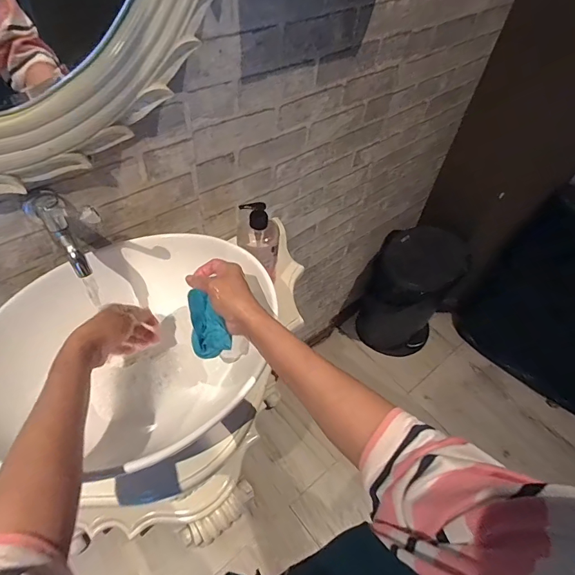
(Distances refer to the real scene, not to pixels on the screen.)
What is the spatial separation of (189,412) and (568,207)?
4.099 feet

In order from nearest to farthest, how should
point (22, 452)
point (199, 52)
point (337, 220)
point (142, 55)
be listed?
point (22, 452)
point (142, 55)
point (199, 52)
point (337, 220)

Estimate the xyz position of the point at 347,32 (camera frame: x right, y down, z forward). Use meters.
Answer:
(0.102, -0.435, 0.670)

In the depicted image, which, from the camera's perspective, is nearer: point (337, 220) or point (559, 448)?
point (337, 220)

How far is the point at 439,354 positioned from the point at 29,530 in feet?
4.84

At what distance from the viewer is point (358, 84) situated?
76.7 cm

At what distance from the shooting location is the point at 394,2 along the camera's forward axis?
70.5 centimetres

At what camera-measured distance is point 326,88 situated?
71.7cm

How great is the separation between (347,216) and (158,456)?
0.82m

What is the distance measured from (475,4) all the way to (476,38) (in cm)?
11.4

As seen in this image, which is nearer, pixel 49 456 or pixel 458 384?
pixel 49 456

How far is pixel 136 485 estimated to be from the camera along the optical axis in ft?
2.61

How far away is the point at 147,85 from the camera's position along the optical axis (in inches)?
18.89

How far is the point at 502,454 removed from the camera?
1332 mm

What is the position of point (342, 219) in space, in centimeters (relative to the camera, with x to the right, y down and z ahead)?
(15.3, -18.8, 108.7)

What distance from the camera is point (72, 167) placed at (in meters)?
0.49

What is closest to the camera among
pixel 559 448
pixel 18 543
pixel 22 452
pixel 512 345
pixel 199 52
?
pixel 18 543

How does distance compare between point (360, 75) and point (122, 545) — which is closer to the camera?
point (360, 75)

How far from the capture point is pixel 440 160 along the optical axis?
1.33 m

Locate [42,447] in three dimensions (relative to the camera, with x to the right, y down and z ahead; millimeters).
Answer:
(-204, 133, 327)

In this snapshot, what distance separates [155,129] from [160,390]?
14.64 inches

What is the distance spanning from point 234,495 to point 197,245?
0.85 m

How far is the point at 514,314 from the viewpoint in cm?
162.0
